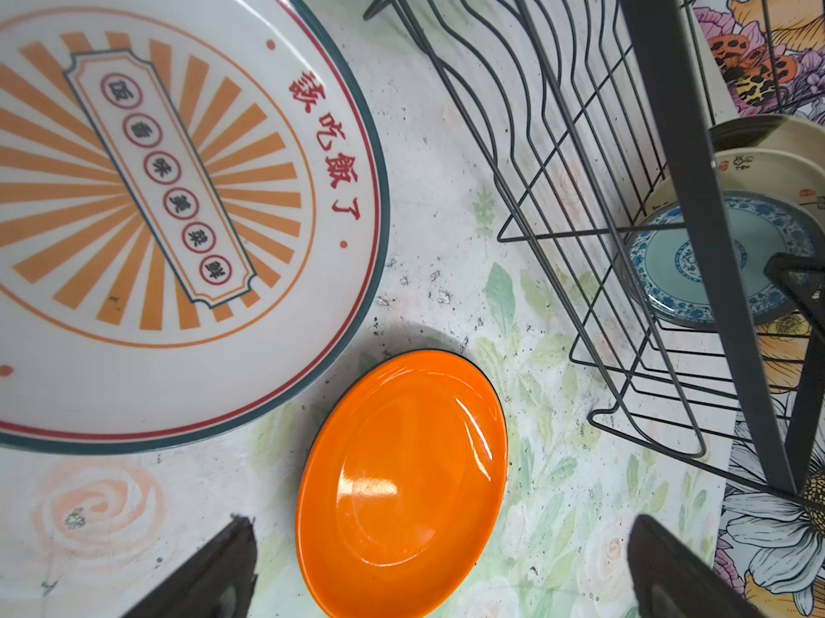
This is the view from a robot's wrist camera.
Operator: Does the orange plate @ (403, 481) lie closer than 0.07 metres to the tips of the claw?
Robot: no
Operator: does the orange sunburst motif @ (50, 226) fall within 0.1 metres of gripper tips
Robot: no
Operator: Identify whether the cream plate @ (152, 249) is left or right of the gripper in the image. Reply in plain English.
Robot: Aligning the TCP with the cream plate @ (152, 249) requires a shift to the left.
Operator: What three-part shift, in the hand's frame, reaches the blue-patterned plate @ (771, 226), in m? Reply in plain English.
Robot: The end effector reaches the blue-patterned plate @ (771, 226) with its fingertips after moving 0.27 metres right, 0.02 metres up and 0.24 metres forward.
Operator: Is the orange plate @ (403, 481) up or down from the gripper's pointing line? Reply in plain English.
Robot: In the gripper frame, the vertical direction toward the orange plate @ (403, 481) is down.
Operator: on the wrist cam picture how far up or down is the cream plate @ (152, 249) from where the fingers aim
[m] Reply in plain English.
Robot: In the end effector frame, the vertical misalignment between the approach axis and the cream plate @ (152, 249) is 0.05 metres up.
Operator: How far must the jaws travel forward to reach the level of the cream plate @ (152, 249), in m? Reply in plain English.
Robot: The forward distance from the fingertips along the approach axis to the cream plate @ (152, 249) is 0.08 metres.
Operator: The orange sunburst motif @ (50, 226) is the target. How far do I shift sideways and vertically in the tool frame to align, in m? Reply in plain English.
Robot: The in-plane displacement from the gripper axis to the orange sunburst motif @ (50, 226) amounts to 0.13 metres left and 0.06 metres up.
